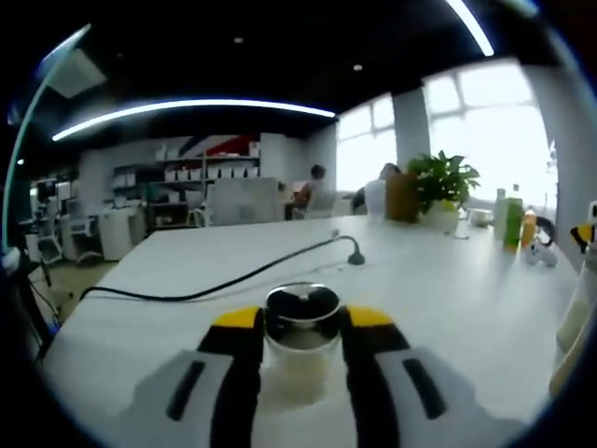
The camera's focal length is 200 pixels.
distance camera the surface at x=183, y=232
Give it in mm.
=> 672 millimeters
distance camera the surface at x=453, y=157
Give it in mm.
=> 682 millimeters
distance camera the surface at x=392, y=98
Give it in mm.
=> 2564 millimeters
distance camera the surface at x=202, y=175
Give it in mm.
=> 4214 millimeters
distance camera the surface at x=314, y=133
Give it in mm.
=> 5064 millimeters
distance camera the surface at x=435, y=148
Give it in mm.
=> 2103 millimeters
